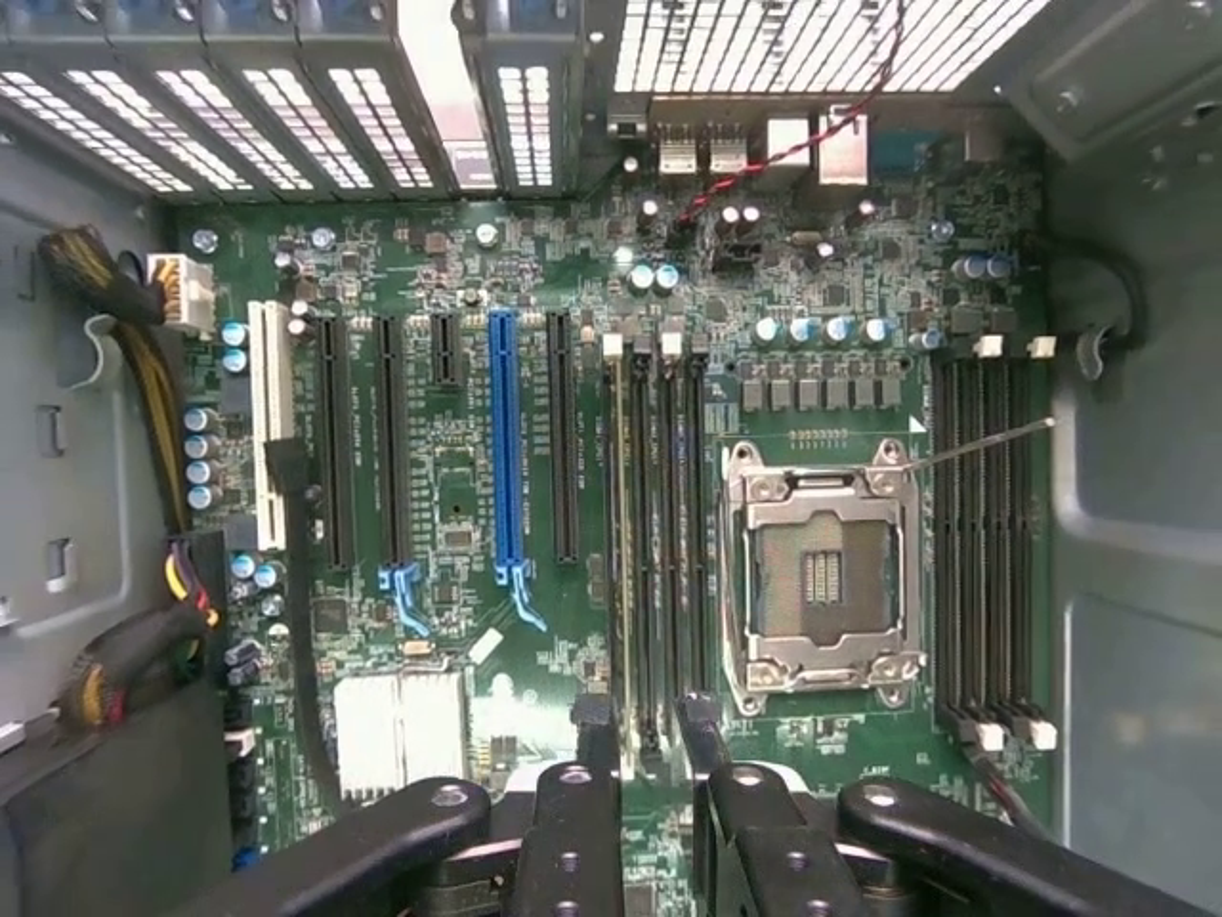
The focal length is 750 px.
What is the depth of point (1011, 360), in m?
0.280
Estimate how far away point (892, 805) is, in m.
0.096
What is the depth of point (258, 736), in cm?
27.4
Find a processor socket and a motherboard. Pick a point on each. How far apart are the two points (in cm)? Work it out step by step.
Processor socket: at (821, 549), depth ≈ 28.1 cm
Motherboard: at (621, 434), depth ≈ 27.4 cm
Offset in the image plane ≈ 8.6 cm
Depth offset = 28.1 - 27.4 = 0.7 cm
Distance = sqrt(offset in the image plane^2 + depth offset^2) = sqrt(8.6^2 + 0.7^2) = 8.6 cm
